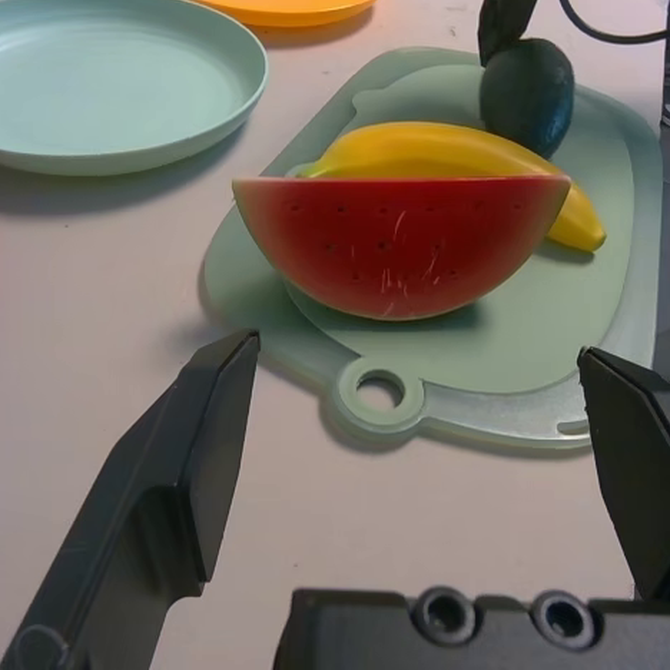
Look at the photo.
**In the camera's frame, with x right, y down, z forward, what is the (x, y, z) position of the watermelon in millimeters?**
(4, -32, 224)

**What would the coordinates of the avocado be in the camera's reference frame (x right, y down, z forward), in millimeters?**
(93, -148, 337)

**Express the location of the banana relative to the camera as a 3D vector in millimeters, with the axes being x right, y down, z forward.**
(15, -99, 307)

